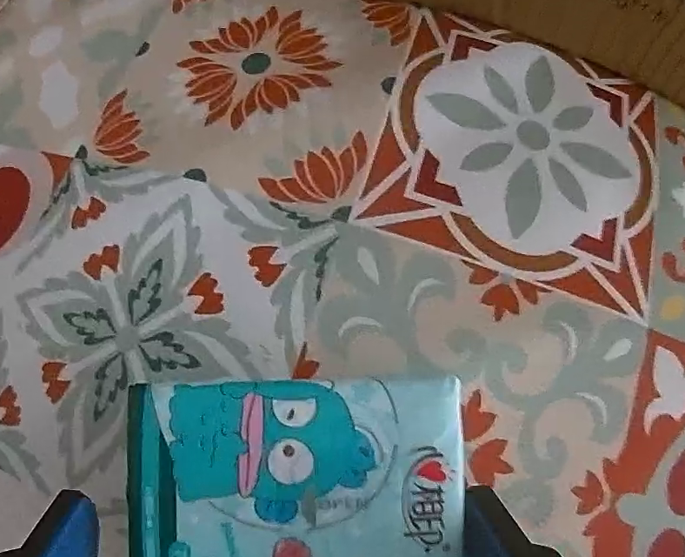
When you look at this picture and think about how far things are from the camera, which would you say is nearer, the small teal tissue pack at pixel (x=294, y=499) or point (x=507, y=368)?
The small teal tissue pack at pixel (x=294, y=499)
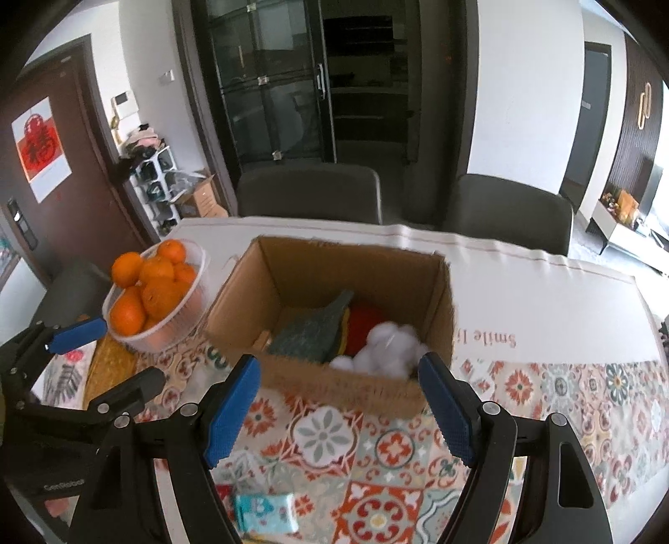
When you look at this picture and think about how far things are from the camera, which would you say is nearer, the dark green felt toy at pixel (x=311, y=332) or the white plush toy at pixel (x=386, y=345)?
The white plush toy
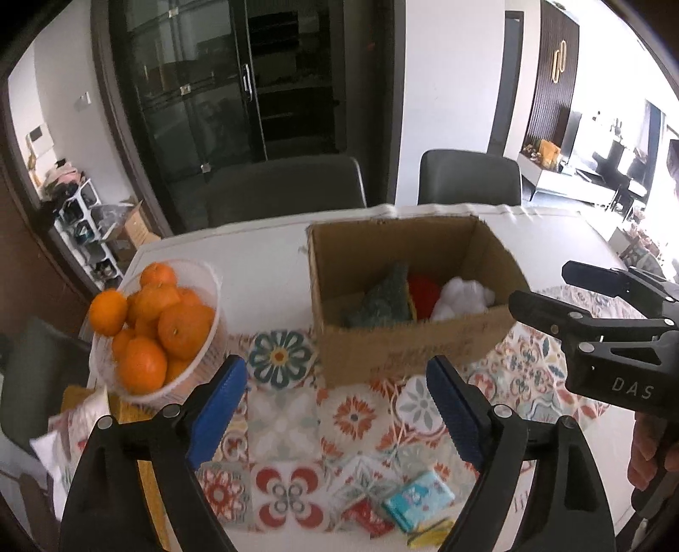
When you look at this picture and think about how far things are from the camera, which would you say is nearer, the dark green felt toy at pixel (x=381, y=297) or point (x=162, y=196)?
The dark green felt toy at pixel (x=381, y=297)
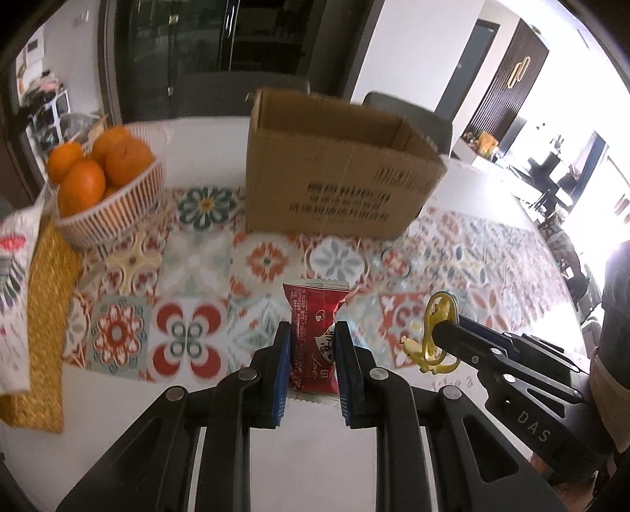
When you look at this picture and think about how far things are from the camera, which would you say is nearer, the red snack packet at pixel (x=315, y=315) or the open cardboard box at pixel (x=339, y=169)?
The red snack packet
